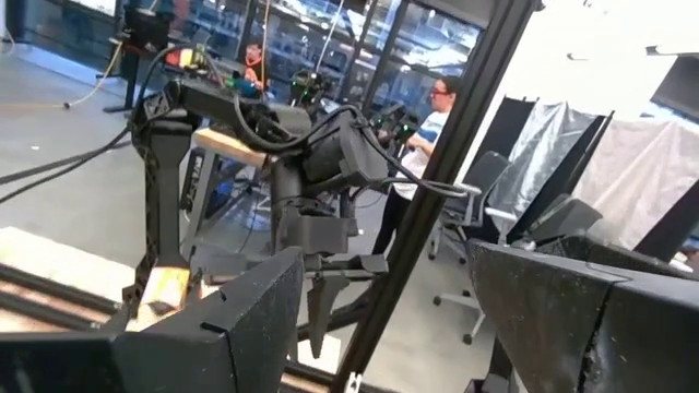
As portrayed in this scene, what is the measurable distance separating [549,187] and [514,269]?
9.077ft

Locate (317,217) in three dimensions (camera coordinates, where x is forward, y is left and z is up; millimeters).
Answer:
(353, 35, -18)

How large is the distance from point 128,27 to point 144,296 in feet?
12.26

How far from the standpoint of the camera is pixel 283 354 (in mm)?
90

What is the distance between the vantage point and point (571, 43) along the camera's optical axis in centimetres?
323.5

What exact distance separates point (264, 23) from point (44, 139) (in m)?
2.28

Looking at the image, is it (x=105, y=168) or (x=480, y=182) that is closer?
(x=105, y=168)

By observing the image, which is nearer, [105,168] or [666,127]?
[666,127]

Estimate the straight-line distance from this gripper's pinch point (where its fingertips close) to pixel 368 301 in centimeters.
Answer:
42.5

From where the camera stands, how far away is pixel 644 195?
5.894 feet

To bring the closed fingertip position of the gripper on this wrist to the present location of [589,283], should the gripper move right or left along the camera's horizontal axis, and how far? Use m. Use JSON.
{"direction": "right", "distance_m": 0.032}

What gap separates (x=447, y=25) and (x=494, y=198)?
6.573ft

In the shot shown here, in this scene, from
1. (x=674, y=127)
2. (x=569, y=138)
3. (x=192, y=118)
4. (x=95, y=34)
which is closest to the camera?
(x=192, y=118)

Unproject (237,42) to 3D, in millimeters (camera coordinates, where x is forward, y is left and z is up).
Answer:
(3789, 1244, 1695)

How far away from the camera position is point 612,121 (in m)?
2.20

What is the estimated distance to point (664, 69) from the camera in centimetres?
309.2

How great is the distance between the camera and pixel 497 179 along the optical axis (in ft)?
9.76

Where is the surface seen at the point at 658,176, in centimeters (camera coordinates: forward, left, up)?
(176.2, -153.7, 11.6)

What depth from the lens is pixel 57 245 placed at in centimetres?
75.4

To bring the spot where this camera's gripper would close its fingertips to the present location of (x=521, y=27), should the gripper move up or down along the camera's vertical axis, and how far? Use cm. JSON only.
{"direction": "up", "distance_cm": 20.5}

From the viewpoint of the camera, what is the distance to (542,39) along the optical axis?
3.34 m

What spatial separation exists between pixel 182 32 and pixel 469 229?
11.695 ft

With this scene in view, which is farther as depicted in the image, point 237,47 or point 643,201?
point 237,47

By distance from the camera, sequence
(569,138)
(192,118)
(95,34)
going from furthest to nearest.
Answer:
(95,34), (569,138), (192,118)

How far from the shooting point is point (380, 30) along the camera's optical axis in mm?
3788

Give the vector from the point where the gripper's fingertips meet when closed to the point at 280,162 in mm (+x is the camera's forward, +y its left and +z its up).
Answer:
(290, 92, 61)

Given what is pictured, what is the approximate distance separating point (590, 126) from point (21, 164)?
12.226ft
